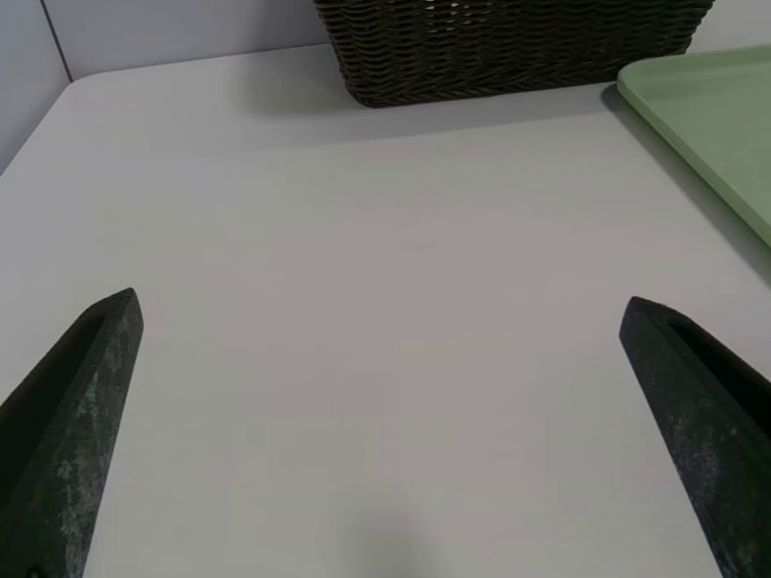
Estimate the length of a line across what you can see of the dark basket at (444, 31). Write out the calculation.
Real size ≈ 24.2 cm
Edges: (329, 37), (691, 37)
Apparent size = 691 − 329 = 362 px
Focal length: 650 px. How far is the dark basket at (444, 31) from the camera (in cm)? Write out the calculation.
Distance from the camera = focal length × real size / apparent size = 650 × 24.2 / 362 = 43.5 cm
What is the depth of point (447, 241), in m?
0.325
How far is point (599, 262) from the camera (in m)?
0.299
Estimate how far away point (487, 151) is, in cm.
39.2
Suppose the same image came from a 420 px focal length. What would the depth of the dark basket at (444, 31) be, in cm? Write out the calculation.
Distance from the camera = focal length × real size / apparent size = 420 × 24.2 / 362 = 28.1 cm
